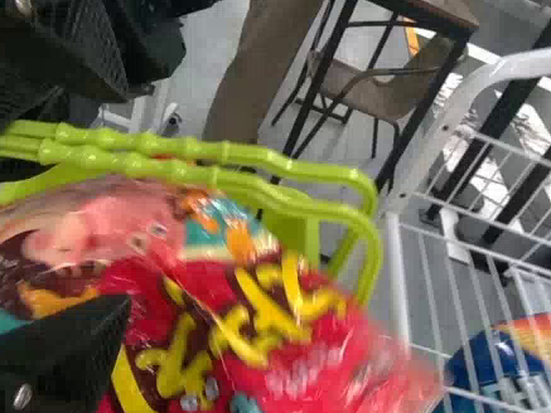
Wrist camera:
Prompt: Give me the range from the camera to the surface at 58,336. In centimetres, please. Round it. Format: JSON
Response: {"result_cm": 14}

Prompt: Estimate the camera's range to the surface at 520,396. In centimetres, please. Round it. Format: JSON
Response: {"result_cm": 39}

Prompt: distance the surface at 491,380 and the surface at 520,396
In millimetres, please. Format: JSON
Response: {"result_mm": 27}

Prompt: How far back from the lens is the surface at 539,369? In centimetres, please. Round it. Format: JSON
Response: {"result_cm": 40}

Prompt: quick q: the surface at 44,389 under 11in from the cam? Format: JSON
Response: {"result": true}

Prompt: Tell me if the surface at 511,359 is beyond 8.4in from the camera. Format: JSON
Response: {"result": true}

